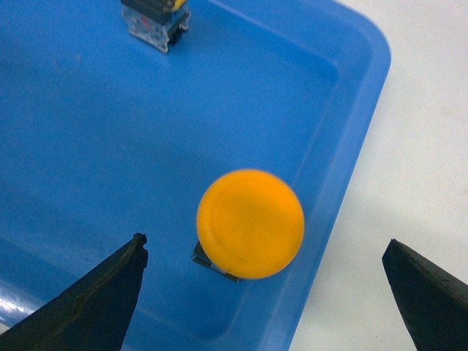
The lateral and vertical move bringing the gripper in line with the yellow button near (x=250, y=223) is 0.5 cm to the left and 0.8 cm up.
